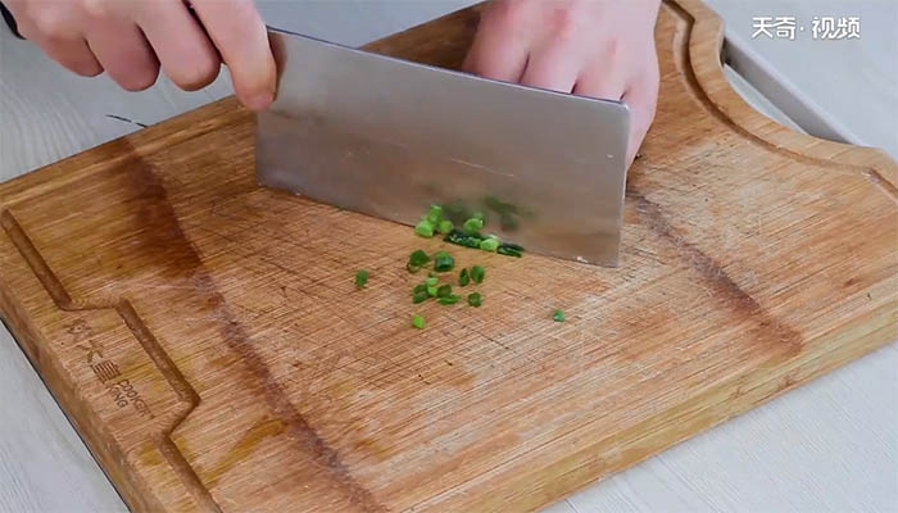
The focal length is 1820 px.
### The spot at pixel (476, 416) from the cleaver seen at (445, 149), distance? [cm] No need to be exact.
The straight-line distance between the spot at pixel (476, 416) and the cleaver seen at (445, 149) is 15 cm.

### What's the depth of the cleaver seen at (445, 149) in this frame? [cm] No need to be exact.
The camera sees the cleaver seen at (445, 149) at a depth of 98 cm.

### In this picture, how far from the camera is the spot at pixel (208, 273)? [cm] No need to be exact.
Looking through the camera, the spot at pixel (208, 273) is about 98 cm away.

### If I'm looking through this camera, how far away is the spot at pixel (733, 240)? [cm] No need to be exact.
The range from the camera to the spot at pixel (733, 240) is 100 cm.

### Find the distance between the spot at pixel (753, 221) and the camera. [cm] No need to be exact.
The range from the camera to the spot at pixel (753, 221) is 101 cm.

